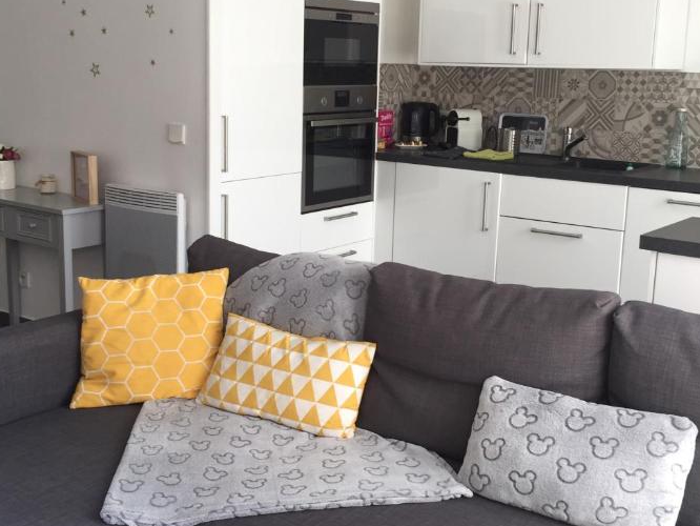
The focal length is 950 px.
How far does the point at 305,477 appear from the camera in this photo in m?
2.19

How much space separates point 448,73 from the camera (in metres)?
5.23

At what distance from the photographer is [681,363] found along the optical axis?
6.75 feet

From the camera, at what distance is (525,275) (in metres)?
4.52

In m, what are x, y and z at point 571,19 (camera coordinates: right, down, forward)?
(1.02, -1.12, 4.34)

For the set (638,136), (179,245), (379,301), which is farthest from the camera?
(638,136)

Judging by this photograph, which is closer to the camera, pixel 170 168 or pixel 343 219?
pixel 170 168

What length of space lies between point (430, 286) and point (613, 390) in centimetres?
54

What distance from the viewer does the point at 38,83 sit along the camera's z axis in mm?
4399

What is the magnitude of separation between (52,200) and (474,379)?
8.30 feet

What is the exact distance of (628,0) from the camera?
4172mm

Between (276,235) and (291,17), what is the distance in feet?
3.18

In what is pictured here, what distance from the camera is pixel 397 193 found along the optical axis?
193 inches

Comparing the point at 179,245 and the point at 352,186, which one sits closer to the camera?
the point at 179,245

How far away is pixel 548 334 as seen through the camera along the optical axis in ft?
7.32

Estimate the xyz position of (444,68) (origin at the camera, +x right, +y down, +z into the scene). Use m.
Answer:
(0.52, -1.08, 5.24)

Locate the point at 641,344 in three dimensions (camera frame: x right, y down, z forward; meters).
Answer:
(0.65, 0.18, 2.11)

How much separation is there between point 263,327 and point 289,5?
202 centimetres

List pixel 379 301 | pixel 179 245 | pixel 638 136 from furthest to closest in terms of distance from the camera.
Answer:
1. pixel 638 136
2. pixel 179 245
3. pixel 379 301

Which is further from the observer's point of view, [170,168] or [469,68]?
[469,68]

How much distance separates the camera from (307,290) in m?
2.63

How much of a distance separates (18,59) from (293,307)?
2.58m

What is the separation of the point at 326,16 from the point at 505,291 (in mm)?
2371
